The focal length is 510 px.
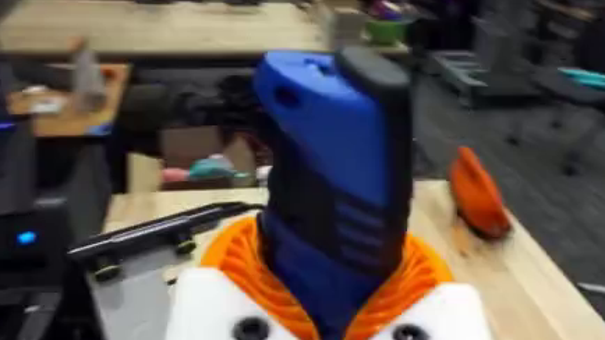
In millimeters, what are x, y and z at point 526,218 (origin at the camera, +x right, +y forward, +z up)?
(1096, 2458, -236)

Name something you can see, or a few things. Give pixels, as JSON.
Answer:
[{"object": "blue screwdriver", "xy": [333, 156]}]

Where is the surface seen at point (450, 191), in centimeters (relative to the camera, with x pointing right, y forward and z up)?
(30.9, 105.3, -4.5)

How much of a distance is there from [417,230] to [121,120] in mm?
2020

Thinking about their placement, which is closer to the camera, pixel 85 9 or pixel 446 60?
pixel 85 9

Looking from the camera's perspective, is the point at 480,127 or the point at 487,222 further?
the point at 480,127

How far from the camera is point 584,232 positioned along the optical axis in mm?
2385

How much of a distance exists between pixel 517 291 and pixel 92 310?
66.2cm

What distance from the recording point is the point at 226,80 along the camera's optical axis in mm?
2951

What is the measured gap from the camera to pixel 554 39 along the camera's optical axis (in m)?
3.814

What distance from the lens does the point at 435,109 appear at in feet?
11.865

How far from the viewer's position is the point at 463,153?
102.3cm

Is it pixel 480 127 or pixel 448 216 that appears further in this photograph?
pixel 480 127

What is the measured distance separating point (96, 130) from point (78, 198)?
229mm

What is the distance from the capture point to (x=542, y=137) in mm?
3286

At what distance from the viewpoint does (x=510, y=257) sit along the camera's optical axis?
0.882 meters

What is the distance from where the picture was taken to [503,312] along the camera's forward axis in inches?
29.95

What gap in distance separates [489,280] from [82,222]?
1175 mm
